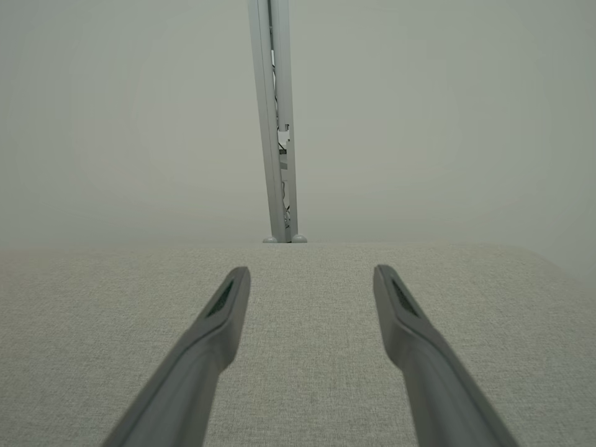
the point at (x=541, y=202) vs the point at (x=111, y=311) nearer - the point at (x=111, y=311)
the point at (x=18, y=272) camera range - 40.4 centimeters
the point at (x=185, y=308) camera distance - 30.8 centimeters
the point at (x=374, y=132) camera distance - 66.2 centimeters
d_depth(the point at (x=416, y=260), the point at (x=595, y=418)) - 21.1 centimeters
